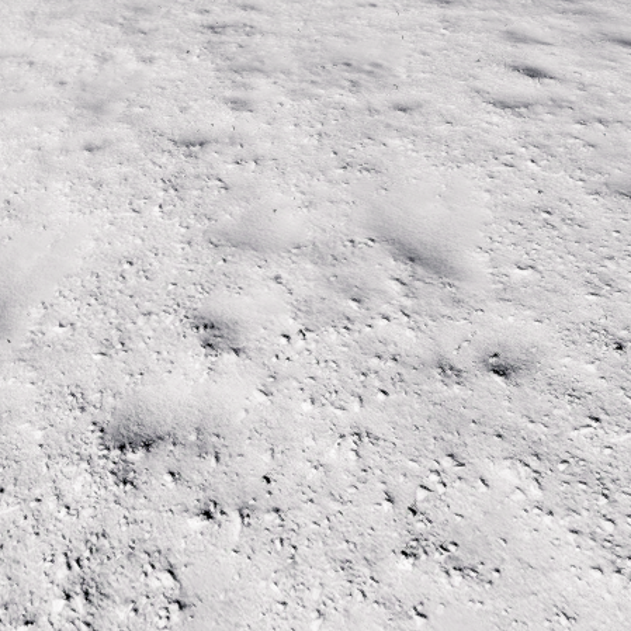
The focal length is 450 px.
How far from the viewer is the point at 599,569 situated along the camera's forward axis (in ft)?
7.90

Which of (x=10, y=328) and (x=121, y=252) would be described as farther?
(x=121, y=252)

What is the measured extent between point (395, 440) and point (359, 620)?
1113mm

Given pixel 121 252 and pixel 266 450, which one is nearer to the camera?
pixel 266 450

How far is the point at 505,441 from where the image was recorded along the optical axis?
9.72 feet

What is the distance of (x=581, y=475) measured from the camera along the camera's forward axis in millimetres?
2772

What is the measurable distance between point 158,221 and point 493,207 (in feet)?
11.5

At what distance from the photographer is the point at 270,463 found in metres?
3.01

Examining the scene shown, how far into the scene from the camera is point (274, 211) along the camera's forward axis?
16.0 ft

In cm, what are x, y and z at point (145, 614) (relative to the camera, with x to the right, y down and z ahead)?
(-99, 175, 246)

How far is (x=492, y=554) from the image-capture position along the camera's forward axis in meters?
2.51

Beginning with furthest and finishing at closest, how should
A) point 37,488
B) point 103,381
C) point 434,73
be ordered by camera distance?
point 434,73, point 103,381, point 37,488

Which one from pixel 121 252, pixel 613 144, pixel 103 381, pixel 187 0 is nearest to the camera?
pixel 103 381

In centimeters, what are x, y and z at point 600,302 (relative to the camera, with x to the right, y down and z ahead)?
(233, -8, 371)

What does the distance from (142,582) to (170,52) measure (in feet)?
27.6

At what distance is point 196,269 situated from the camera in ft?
14.4

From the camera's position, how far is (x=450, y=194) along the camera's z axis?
486 cm

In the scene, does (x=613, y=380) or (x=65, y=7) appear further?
(x=65, y=7)

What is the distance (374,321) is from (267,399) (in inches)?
44.1

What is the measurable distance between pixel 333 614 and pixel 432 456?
114 cm

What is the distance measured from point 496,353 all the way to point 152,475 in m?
2.69

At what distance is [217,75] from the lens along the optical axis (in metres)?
7.39

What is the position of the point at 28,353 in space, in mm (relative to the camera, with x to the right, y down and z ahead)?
(-2505, 351, 3902)
